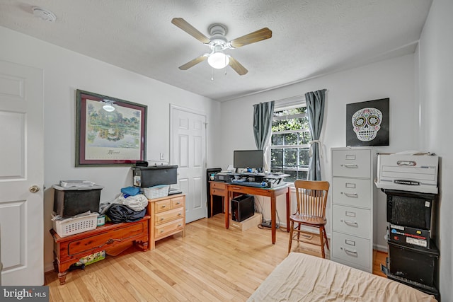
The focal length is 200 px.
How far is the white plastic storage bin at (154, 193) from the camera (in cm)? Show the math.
Edge pixels: (142, 193), (169, 187)
True size ≈ 39.2 cm
Size in pixels = sqrt((169 - 142)^2 + (193 - 187)^2) = 28 px
Distance from the camera = focal length * true size / size in pixels = 200 * 39.2 / 28 = 280.0 cm
